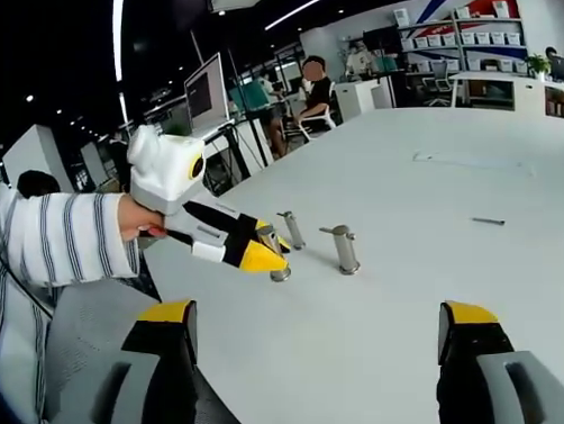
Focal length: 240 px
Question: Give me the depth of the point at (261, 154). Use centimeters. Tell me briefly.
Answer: Estimated at 210.8cm.

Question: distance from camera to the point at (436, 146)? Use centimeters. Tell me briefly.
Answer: Maybe 49.9cm.

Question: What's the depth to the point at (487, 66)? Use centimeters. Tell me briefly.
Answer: I'd say 252.0cm.

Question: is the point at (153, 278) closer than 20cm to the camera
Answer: no

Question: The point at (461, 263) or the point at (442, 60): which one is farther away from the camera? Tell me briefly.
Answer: The point at (442, 60) lies farther out.

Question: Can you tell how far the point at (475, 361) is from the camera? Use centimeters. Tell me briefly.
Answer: I'd say 4.9cm.

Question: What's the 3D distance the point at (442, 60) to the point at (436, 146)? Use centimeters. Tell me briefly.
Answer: My estimate is 477.2cm.

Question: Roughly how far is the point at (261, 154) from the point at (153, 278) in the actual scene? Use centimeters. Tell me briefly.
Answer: 180.3cm

